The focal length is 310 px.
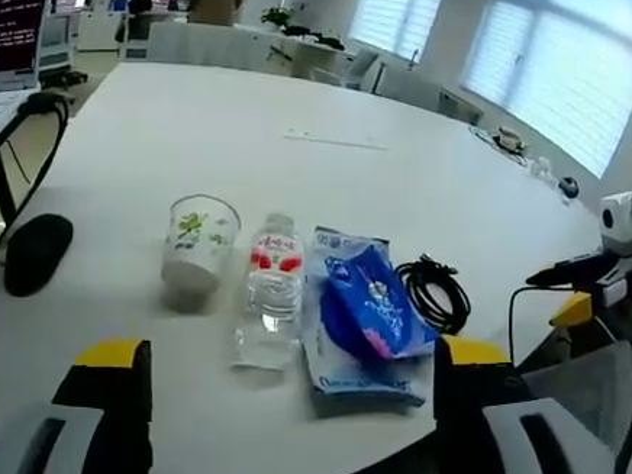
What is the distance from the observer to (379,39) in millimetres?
3410

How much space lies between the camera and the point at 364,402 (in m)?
0.237

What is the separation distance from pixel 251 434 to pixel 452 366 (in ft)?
0.566

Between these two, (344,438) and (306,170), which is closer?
(344,438)

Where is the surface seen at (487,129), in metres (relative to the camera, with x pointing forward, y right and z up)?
(2.381, 1.605, 0.940)

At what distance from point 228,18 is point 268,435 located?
291.5 centimetres

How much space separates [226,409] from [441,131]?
48.74 inches

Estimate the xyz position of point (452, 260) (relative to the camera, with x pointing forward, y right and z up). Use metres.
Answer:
(0.443, 0.213, -0.039)

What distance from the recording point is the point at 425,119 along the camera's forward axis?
1210 mm

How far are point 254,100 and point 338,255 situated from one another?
591 mm

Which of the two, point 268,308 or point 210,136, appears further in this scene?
point 210,136

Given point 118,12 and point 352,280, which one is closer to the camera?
point 352,280

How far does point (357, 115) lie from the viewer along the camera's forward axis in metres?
0.901

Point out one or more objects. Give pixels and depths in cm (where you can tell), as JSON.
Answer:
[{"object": "clear water bottle", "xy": [276, 284]}, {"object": "blue packet", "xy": [363, 312], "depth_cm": 27.8}, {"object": "white table", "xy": [255, 139], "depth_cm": 55.6}, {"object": "flower-printed paper cup", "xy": [200, 244], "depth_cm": 24.5}, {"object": "black mouse", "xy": [38, 252], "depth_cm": 20.1}, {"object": "coiled black cable", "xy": [437, 294]}]

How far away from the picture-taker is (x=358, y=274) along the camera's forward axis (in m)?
0.316

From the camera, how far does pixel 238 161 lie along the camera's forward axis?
0.476 m

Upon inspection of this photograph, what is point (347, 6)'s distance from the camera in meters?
3.825

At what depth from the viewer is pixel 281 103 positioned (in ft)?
2.570
